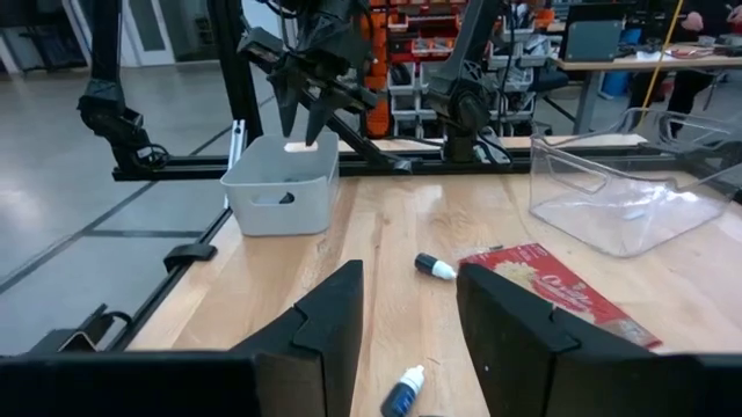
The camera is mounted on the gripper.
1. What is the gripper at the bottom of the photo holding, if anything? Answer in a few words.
Nothing; its jaws are open.
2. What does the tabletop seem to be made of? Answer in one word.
Wood
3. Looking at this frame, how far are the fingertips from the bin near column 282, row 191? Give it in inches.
15.1
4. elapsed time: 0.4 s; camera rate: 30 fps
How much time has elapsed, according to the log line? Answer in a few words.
0.4 s
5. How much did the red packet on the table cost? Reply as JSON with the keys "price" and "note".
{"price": null, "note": "The photo doesn't show what it cost."}
